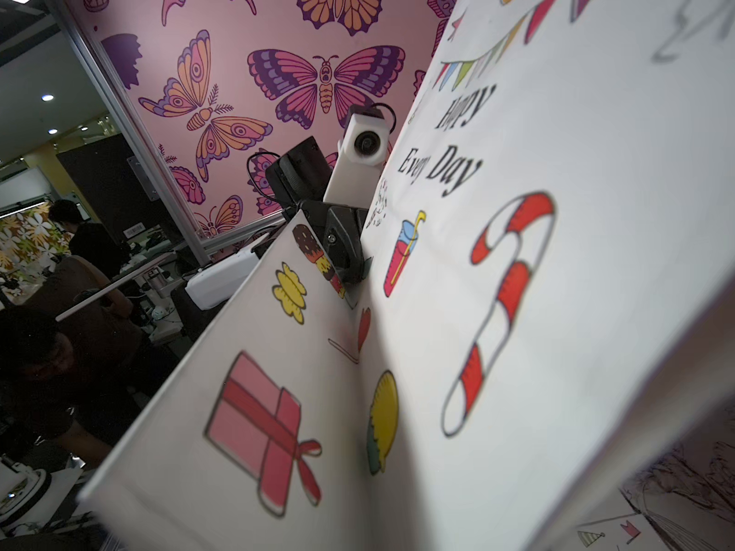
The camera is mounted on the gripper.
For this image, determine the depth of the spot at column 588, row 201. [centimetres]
4.9 centimetres or so.

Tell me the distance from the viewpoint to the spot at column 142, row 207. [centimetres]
Looks like 77.4 centimetres.

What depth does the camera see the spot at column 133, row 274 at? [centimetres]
The spot at column 133, row 274 sits about 75.9 centimetres away.

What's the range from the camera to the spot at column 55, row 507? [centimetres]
Looks like 66.5 centimetres.

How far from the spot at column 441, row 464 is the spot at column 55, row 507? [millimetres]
~1074 millimetres

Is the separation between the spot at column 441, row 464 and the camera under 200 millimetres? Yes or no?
yes

